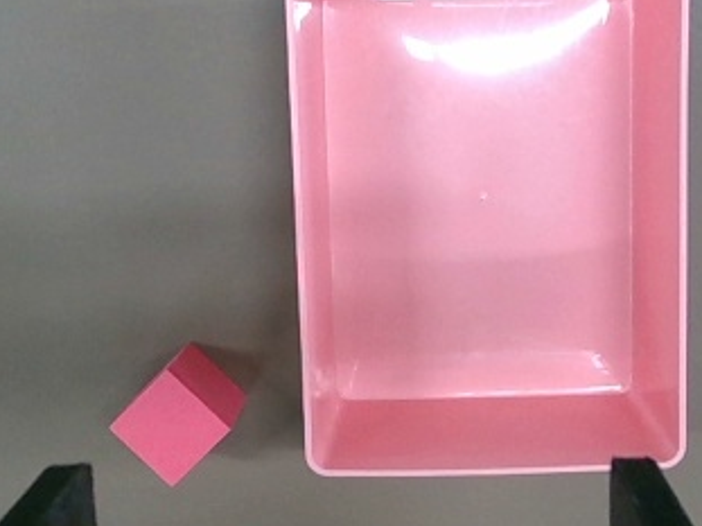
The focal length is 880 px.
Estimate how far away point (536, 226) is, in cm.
62.7
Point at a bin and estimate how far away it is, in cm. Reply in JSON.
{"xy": [305, 197], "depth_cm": 54.7}
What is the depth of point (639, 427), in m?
0.59
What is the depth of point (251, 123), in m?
0.62
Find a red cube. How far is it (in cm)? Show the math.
Pixel: (177, 411)
Endpoints: (139, 457), (224, 372)
Size in pixels = sqrt((224 - 139)^2 + (457 - 372)^2) = 120 px
True size ≈ 8.0 cm
Depth = focal length * true size / size in pixels = 880 * 8.0 / 120 = 58.7 cm
